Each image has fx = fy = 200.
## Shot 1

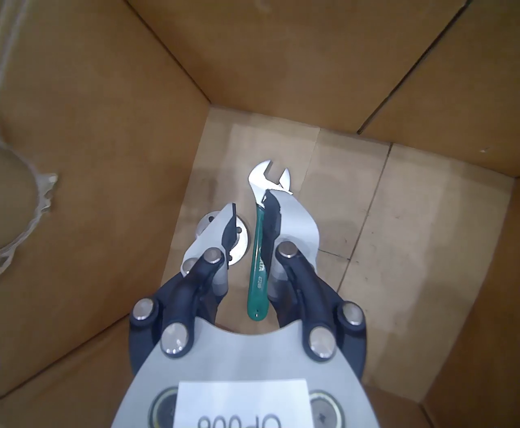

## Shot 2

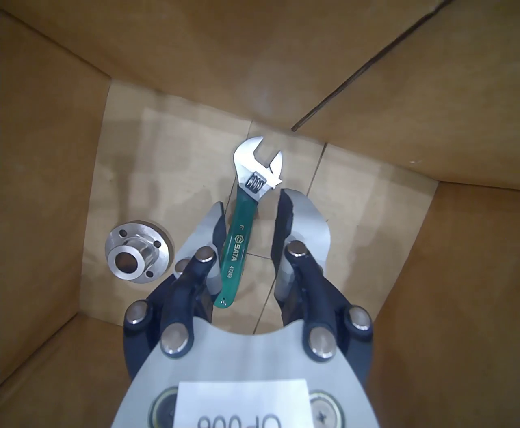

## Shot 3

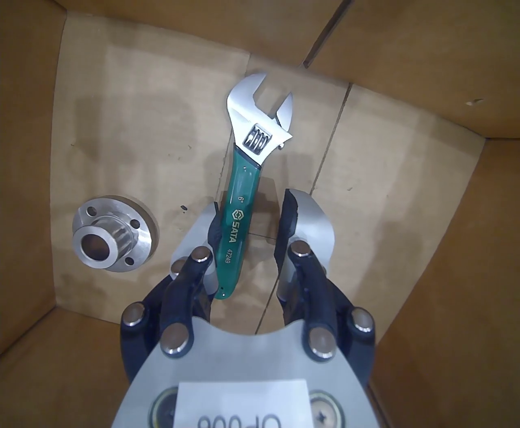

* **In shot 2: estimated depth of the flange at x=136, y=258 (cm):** 15.4
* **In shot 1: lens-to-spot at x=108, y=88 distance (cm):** 10.1
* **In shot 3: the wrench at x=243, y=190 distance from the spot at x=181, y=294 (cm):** 7.6
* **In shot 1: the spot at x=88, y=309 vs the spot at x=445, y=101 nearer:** spot at x=445, y=101
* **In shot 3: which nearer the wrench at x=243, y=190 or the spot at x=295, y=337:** spot at x=295, y=337
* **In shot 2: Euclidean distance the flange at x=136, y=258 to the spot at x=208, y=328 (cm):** 12.3
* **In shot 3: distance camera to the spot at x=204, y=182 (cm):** 14.2
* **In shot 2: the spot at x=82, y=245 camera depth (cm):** 18.2
